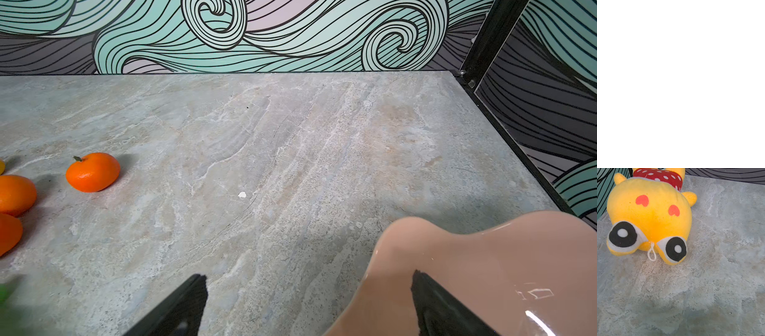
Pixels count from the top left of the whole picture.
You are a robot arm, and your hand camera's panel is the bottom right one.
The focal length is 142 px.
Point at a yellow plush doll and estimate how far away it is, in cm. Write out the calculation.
Location: (649, 219)
Opposite edges: (608, 199), (691, 213)
Size in pixels = √((691 − 608)² + (213 − 199)²) = 84 px
Physical size ≈ 10.5 cm
Depth = focal length × physical size ÷ size in pixels = 142 × 10.5 ÷ 84 = 17.8 cm
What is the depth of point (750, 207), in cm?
29.3
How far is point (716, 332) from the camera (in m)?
0.159
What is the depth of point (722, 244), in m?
0.232
